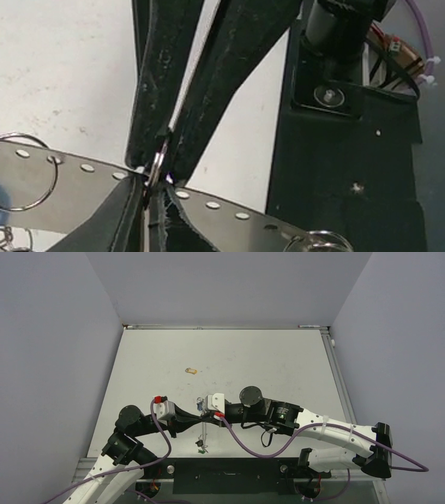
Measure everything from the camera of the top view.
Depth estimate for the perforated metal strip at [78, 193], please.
6.3 inches.
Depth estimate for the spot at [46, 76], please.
20.2 inches.
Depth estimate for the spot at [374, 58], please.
23.3 inches.
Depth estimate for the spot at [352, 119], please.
20.5 inches.
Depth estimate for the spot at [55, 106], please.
19.2 inches.
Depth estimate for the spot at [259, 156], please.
19.0 inches.
